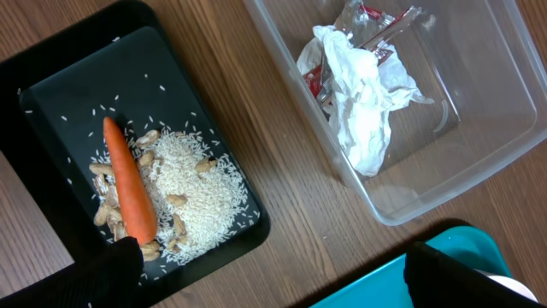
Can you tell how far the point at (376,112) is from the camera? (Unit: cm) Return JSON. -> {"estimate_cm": 27.4}
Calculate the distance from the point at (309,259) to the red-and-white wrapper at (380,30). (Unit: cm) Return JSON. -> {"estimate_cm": 27.0}
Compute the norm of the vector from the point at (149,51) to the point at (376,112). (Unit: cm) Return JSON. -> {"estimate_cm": 24.6}
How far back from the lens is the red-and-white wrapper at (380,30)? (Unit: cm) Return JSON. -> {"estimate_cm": 30.2}
